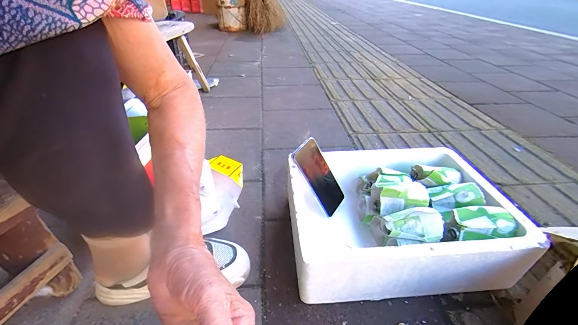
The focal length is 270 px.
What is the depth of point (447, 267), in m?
0.472
